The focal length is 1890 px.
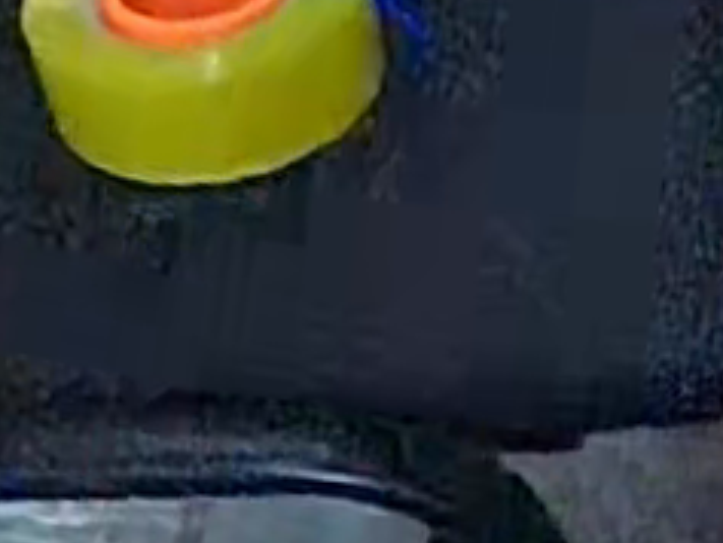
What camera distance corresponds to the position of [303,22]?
0.72 meters

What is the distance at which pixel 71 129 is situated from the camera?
0.76 metres

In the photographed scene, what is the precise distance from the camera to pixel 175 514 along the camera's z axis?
3.610 feet

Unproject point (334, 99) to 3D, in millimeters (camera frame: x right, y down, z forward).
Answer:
(-9, -62, 702)

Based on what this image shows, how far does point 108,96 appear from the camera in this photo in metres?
0.74

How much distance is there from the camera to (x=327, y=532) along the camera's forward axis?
1063mm

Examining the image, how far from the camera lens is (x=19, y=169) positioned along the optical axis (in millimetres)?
868

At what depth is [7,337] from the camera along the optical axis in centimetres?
92.7

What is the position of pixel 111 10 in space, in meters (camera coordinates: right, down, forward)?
(-0.091, -0.096, 0.728)

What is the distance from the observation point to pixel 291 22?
71.9 centimetres

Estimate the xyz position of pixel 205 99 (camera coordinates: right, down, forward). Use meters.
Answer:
(-0.056, -0.063, 0.715)

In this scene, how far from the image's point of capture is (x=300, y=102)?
703 millimetres
